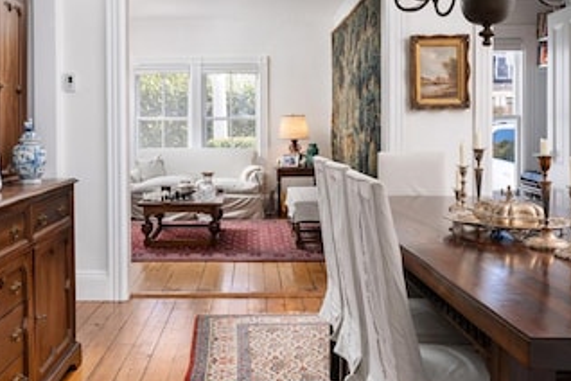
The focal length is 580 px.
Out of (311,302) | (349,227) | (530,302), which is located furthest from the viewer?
(311,302)

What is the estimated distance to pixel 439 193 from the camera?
11.2ft

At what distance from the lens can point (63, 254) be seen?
2.74 meters

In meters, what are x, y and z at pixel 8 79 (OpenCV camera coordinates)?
(-1.26, -0.50, 2.52)

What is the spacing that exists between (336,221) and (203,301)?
2.04 meters

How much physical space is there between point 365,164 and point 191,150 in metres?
2.91

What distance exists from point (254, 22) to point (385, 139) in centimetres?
409

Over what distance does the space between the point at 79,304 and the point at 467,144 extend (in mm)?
2887

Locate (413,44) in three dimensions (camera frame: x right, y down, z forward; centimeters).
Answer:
(88, -102, 399)

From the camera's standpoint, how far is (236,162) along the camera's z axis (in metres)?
7.51

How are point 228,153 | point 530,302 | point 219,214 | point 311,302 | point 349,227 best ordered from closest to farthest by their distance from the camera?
point 530,302, point 349,227, point 311,302, point 219,214, point 228,153

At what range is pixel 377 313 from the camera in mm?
1669

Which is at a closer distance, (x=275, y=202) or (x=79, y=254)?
(x=79, y=254)

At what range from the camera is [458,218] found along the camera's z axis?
2.25 metres

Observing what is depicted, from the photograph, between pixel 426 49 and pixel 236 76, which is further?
pixel 236 76

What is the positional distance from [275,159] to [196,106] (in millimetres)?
1278

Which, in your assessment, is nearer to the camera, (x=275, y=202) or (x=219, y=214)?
(x=219, y=214)

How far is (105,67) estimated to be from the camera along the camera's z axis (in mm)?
3775

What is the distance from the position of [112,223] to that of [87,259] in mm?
313

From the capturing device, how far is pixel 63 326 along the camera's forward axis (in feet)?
9.10

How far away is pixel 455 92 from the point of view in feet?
13.2

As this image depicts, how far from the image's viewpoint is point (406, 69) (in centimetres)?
404

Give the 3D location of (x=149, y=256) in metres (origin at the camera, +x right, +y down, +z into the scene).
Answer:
(-1.20, 0.56, 5.13)
